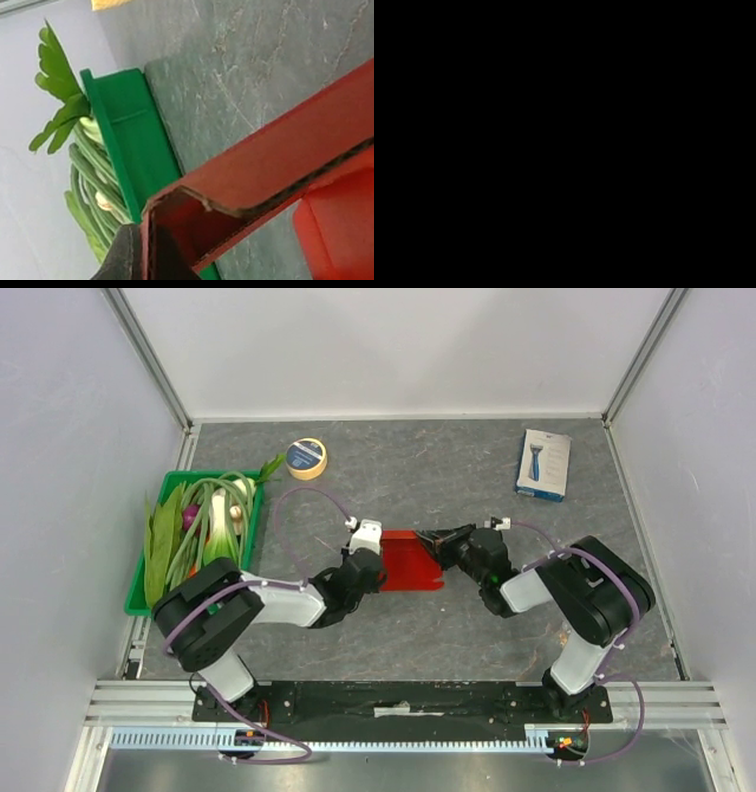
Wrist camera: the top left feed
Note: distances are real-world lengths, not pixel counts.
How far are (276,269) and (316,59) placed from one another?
0.170m

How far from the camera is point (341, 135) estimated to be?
0.099m

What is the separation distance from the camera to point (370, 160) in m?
0.171

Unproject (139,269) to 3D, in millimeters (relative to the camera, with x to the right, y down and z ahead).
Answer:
(-10, 27, 109)

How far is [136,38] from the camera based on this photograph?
527 millimetres

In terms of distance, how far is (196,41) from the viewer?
0.328 meters

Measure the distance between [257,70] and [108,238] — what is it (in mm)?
401

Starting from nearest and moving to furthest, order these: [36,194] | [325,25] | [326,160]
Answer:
[326,160] < [325,25] < [36,194]

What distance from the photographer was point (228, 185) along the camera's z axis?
10.2cm

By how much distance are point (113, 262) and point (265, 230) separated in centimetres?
21.7

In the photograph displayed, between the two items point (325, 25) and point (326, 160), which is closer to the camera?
point (326, 160)

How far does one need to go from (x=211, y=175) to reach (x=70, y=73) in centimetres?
41.5

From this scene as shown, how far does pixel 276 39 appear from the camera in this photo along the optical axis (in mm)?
217

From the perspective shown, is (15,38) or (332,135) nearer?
(332,135)

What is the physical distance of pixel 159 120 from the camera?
539mm

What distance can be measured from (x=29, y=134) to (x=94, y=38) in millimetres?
176

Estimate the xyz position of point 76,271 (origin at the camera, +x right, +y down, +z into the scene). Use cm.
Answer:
(-16.0, 19.0, 75.3)

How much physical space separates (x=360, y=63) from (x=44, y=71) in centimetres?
37.7

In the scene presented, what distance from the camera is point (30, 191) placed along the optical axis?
2.512ft

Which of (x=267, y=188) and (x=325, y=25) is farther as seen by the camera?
(x=325, y=25)

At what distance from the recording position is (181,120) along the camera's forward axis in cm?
44.6

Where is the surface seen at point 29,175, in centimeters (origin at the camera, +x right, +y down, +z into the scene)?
(-23.2, 5.3, 77.0)

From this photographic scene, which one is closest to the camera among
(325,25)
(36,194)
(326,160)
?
(326,160)
